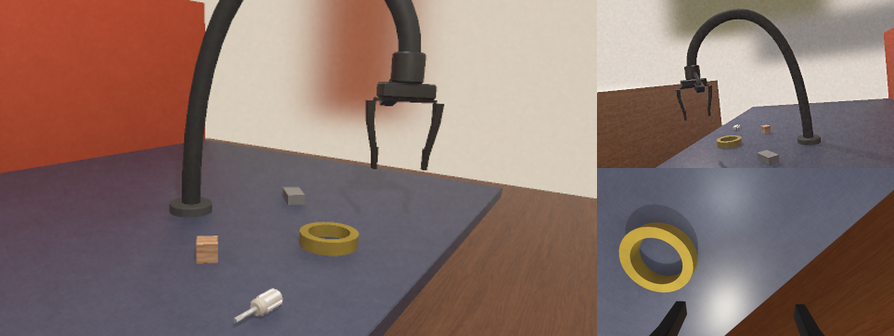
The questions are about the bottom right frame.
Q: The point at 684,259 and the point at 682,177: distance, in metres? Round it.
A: About 0.11 metres apart.
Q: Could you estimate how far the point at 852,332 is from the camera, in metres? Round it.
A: 0.49 metres from the camera.
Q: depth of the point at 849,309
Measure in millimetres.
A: About 535 millimetres.
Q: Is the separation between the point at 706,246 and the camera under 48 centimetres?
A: yep
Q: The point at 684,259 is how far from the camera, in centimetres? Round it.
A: Looks like 25 centimetres.
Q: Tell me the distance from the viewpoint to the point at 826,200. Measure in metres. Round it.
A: It's 0.23 metres away.
